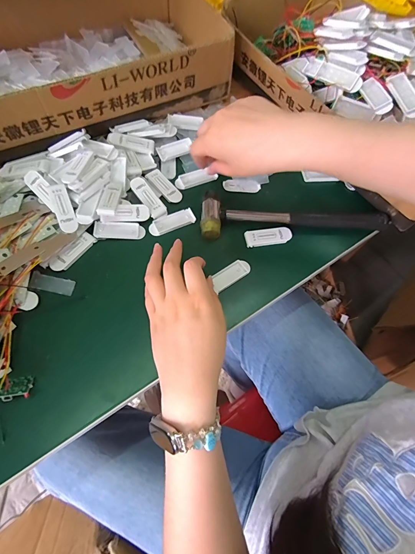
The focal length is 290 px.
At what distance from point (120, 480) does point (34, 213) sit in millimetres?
369

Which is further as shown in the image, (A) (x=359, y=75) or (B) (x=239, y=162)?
(A) (x=359, y=75)

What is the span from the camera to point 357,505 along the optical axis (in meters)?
0.225

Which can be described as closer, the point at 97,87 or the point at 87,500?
the point at 97,87

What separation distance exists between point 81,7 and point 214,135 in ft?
1.286

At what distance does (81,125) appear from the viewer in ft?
1.217

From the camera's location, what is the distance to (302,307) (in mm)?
442

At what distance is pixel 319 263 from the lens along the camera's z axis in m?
0.404

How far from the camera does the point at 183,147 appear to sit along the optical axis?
403 mm

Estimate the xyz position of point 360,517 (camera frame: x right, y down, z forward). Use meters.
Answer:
(0.114, 0.179, 0.218)

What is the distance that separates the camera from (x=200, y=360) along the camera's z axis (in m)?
0.258

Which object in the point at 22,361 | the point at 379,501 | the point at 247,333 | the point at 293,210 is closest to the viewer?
the point at 379,501

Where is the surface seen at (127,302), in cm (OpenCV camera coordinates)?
(-8.6, 2.7, 31.5)

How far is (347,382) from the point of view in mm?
423

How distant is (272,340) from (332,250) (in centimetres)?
15.4

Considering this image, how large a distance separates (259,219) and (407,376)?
577 millimetres

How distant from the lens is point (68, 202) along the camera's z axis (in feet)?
1.098

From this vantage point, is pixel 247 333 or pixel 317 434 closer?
pixel 317 434

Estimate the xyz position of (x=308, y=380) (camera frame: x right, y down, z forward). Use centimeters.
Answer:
(14.9, 15.3, 43.0)

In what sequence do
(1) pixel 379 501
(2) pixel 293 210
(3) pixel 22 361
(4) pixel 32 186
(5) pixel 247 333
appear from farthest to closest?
(5) pixel 247 333, (2) pixel 293 210, (4) pixel 32 186, (3) pixel 22 361, (1) pixel 379 501

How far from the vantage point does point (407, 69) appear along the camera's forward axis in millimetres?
355

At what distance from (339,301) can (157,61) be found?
0.971 m

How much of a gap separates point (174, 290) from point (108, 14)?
1.634ft
